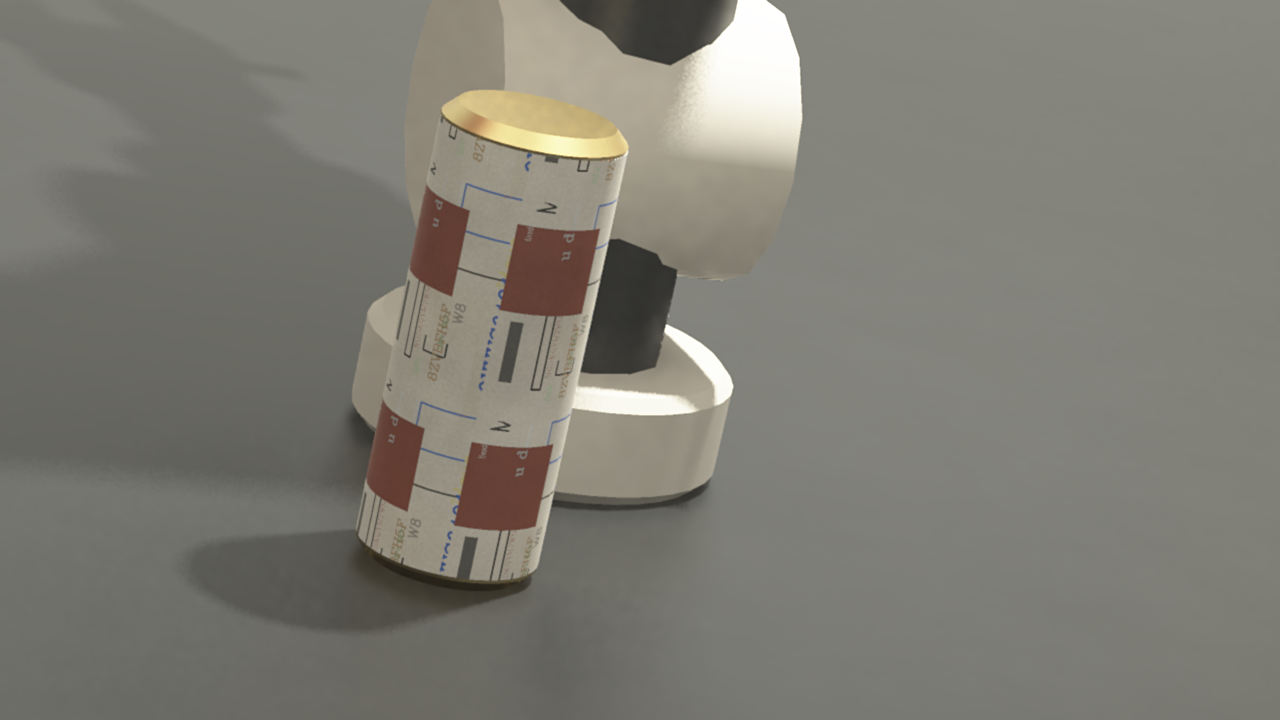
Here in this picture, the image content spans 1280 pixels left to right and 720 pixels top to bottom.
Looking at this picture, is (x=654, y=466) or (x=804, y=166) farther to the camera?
(x=804, y=166)

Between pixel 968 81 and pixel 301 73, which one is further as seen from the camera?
pixel 968 81

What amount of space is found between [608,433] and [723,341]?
0.724ft

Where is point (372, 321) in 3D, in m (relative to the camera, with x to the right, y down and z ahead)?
(-0.083, -0.012, 1.286)

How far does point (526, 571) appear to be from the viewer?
3.845 feet

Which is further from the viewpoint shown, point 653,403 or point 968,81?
point 968,81

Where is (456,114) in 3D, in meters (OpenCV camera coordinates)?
(-0.050, -0.067, 1.137)

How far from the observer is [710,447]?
1287 mm

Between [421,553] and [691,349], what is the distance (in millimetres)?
189

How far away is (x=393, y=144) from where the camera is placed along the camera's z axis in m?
1.639

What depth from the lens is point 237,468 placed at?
4.016 ft

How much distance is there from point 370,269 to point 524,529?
1.025ft

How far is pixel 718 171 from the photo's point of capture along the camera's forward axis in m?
1.250

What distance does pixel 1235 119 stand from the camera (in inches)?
80.65

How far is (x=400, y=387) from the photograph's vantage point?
115.5cm

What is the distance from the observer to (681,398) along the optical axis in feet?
4.158

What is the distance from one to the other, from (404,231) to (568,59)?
296mm
